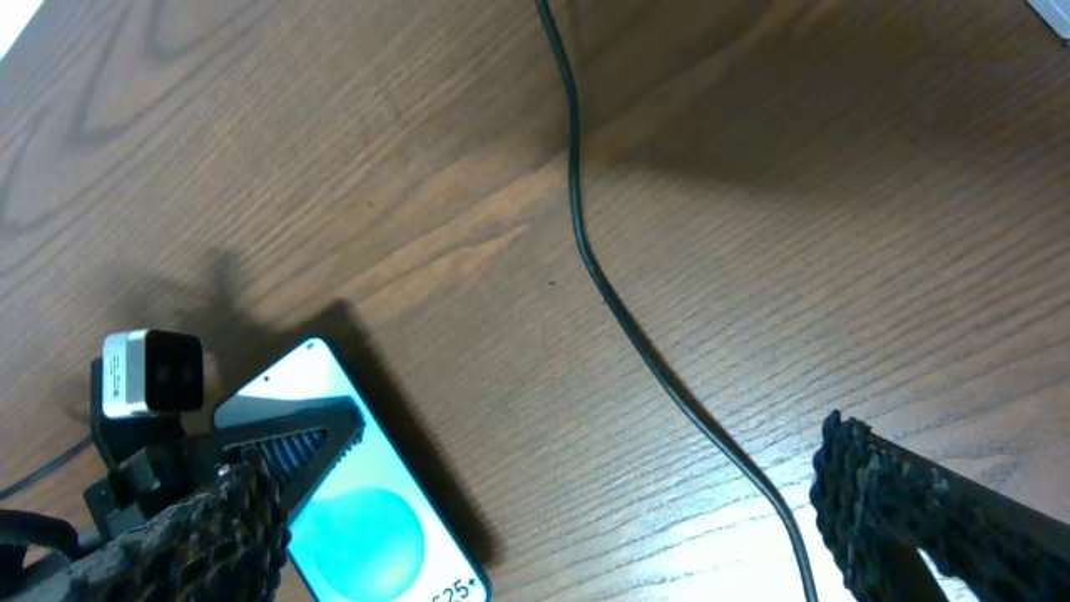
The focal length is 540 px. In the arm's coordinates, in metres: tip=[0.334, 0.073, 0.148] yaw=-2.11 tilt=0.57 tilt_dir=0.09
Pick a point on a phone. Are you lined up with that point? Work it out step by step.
Phone: pixel (377, 552)
Where the gripper would land: (657, 386)
Gap right in the picture ~ -0.139 m
Gap up in the picture ~ -0.091 m
Picture right, in the arm's axes = (cos(yaw), sin(yaw)) = (cos(-2.11), sin(-2.11)) = (-0.513, -0.858)
Picture up, in the arm's axes = (-sin(yaw), cos(yaw)) = (0.858, -0.513)
Move = gap right * picture right + gap up * picture up = -0.139 * (-0.513, -0.858) + (-0.091) * (0.858, -0.513) = (-0.007, 0.166) m
Target = tip + move = (0.334, 0.073) + (-0.007, 0.166) = (0.327, 0.239) m
Length of the move = sqrt((-0.007)**2 + 0.166**2) = 0.166 m
Lined up (within 0.02 m)? 0.166 >= 0.02, so no
